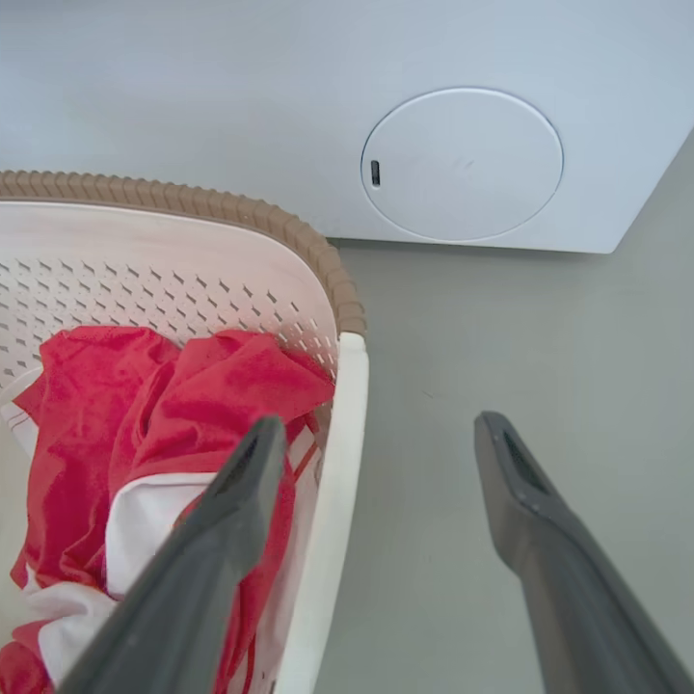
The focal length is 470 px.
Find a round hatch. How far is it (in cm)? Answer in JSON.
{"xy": [463, 165], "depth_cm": 25.6}
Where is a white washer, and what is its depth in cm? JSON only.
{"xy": [140, 77], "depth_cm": 22.8}
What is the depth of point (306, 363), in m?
0.230
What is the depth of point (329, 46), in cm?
20.1
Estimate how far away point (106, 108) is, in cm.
25.0
